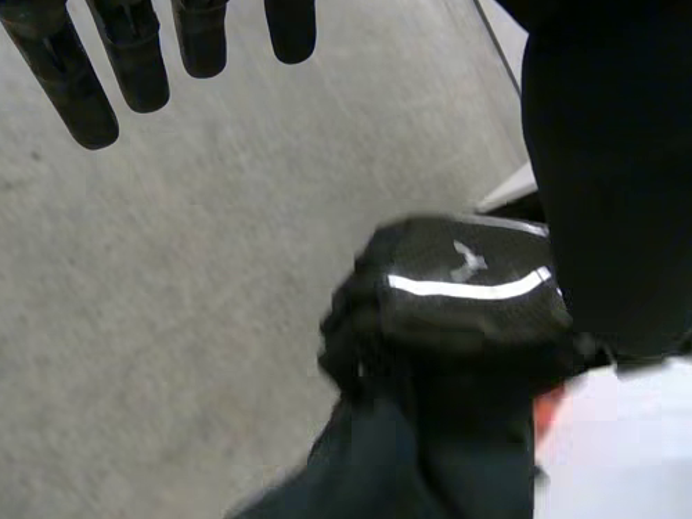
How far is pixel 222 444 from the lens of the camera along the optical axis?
769mm

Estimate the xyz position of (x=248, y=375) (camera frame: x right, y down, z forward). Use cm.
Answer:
(-15.5, 18.4, 84.9)

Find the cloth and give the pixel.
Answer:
[404,501]

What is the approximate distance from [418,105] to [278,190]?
0.80 m

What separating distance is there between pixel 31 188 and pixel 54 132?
0.10 metres

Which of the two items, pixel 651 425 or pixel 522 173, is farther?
pixel 522 173

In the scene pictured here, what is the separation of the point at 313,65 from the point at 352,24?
0.32 metres

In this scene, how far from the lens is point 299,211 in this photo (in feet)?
3.55

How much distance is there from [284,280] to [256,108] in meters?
0.36

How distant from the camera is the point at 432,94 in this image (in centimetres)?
180.7

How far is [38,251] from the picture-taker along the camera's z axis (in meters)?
0.65

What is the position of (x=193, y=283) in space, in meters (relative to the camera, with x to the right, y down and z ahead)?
(-0.236, 0.036, 0.824)

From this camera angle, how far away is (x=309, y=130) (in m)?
1.20

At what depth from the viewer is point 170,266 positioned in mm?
802

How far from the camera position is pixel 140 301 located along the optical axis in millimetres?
743

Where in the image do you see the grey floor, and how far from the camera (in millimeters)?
(72, 350), 648 millimeters

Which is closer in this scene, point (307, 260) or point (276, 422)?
point (276, 422)

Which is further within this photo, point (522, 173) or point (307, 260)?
point (522, 173)

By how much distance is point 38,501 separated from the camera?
1.853ft
